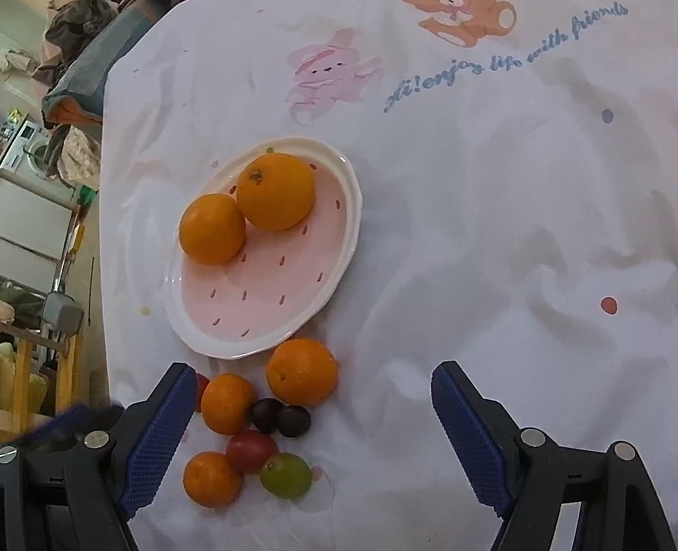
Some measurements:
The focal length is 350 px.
What's the as-the-crow-flies distance from the surface at <507, 71> to the surface at <237, 295>?
=> ~293 mm
Estimate depth: the surface at <539, 532>.
=> ~45 mm
Tell me which of the surface at <480, 120> and the surface at <194, 293> sits nearer to the lens.
=> the surface at <480, 120>
Find the depth of the surface at <82, 15>.
=> ~505 mm
How much distance separates the camera from the surface at <237, 295>?
=> ~290 mm
